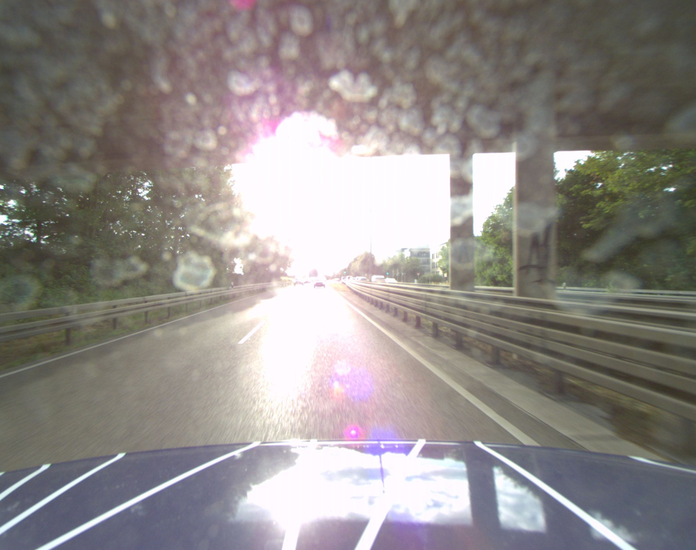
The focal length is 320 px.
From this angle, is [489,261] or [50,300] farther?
[489,261]

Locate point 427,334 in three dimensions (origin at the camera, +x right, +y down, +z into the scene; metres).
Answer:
(2.10, 1.64, 9.08)

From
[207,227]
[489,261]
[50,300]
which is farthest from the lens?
[489,261]

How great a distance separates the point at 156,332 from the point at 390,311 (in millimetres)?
8646

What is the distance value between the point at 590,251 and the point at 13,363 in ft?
109

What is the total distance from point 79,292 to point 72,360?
924 cm

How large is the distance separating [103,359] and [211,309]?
32.3ft

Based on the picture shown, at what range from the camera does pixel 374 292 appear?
14824mm

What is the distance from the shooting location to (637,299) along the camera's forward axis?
19237 mm

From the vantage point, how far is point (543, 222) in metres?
5.48

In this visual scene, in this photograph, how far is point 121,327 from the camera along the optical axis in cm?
1246

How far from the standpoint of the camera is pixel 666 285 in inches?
794

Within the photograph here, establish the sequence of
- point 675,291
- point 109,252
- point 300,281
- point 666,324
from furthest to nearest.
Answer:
point 300,281 > point 675,291 > point 109,252 > point 666,324

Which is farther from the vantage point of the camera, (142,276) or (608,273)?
(608,273)

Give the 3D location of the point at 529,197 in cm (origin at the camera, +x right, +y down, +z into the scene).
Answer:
(287, -125, 556)

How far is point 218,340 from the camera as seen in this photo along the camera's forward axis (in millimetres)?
8266

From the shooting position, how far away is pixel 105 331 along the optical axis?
474 inches

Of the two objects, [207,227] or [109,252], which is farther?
[207,227]

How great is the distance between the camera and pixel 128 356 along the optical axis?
21.6ft

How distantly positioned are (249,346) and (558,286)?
6.28 meters

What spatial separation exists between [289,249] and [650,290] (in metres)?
50.2

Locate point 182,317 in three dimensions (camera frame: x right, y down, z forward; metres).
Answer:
(-7.90, 2.01, 14.33)

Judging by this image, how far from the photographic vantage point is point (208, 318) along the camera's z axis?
13.0 meters
